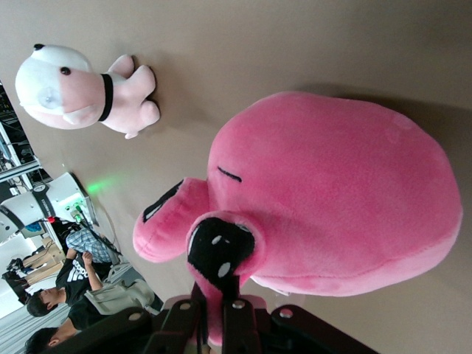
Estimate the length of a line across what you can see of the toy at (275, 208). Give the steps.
Actual size ≈ 20.1 cm
Edge pixels: (139, 254), (443, 152)
Size in pixels = √((443 - 139)² + (254 - 152)²) = 321 px
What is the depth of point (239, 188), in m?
0.179
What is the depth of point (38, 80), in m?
0.354
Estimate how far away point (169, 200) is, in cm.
17.8
